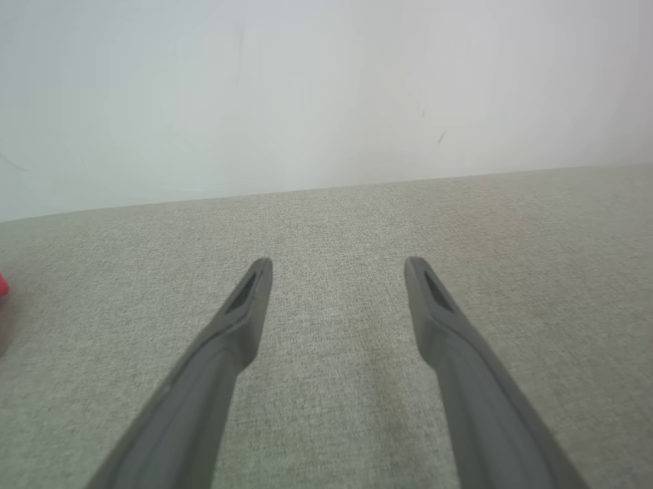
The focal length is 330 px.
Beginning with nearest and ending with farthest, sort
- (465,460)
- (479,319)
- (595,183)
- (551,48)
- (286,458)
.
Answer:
(465,460) < (286,458) < (479,319) < (595,183) < (551,48)

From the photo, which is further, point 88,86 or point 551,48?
point 551,48

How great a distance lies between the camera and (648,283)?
0.573 feet

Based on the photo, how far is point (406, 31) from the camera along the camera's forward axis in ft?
1.368

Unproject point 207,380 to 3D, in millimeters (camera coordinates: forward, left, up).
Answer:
(67, 25, -29)

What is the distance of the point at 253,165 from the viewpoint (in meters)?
0.471

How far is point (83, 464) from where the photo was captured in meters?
0.112

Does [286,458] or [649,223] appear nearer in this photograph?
[286,458]

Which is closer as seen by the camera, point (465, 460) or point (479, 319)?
point (465, 460)

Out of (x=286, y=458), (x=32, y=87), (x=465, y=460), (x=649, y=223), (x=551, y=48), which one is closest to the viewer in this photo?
(x=465, y=460)

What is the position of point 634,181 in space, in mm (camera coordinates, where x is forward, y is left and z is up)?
(310, -307, 63)

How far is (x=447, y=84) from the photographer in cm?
45.5

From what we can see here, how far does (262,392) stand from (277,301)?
0.054m

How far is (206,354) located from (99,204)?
495mm

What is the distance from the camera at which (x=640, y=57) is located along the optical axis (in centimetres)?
47.0

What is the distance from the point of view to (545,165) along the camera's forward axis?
21.11 inches

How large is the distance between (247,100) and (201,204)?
0.612 feet

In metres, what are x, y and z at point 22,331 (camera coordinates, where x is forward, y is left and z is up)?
(0.169, 0.162, -0.046)

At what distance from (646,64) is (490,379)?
0.692m

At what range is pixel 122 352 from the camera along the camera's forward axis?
15.3 cm

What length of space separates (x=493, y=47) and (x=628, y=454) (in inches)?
19.43

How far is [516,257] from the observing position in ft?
0.661

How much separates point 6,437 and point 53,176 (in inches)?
16.95
